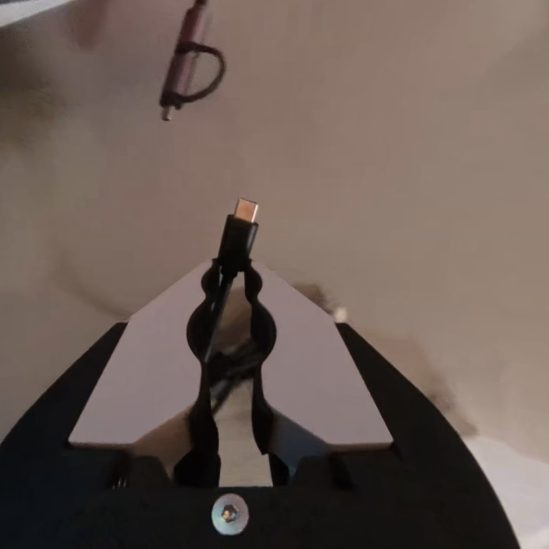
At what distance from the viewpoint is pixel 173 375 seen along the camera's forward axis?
0.247 feet

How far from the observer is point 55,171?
7.60 inches

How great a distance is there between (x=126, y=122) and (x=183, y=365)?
19.1cm

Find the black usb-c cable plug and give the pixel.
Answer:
(240,234)

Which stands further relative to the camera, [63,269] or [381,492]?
[63,269]

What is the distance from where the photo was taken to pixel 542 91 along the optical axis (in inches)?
12.21

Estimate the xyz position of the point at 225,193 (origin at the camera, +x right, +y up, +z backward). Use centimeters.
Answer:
(-3.6, 5.7, -23.1)

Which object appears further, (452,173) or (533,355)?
(533,355)

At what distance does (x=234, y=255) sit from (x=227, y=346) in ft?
0.401

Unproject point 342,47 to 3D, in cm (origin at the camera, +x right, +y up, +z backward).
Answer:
(4.6, 16.2, -24.9)

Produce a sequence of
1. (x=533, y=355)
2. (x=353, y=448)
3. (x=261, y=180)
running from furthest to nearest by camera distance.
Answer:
(x=533, y=355) > (x=261, y=180) > (x=353, y=448)

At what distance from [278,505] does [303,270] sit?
0.212 m

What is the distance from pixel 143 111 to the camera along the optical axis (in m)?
0.208

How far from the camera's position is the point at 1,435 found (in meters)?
0.196

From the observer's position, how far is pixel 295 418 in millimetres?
68

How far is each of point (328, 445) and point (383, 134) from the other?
25.7cm

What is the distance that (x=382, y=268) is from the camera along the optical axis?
0.279m

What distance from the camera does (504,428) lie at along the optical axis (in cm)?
34.3
